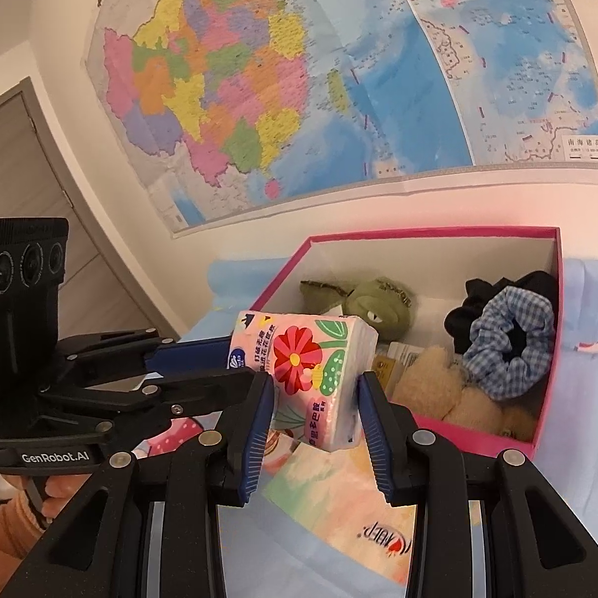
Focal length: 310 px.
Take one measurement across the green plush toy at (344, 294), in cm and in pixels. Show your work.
Physical size ≈ 12.5 cm
Edges: (304, 280), (411, 319)
Size in pixels = √((411 − 304)² + (319 − 280)²) = 114 px
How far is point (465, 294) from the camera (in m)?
0.289
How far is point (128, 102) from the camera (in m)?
0.462
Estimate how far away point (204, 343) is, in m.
0.157
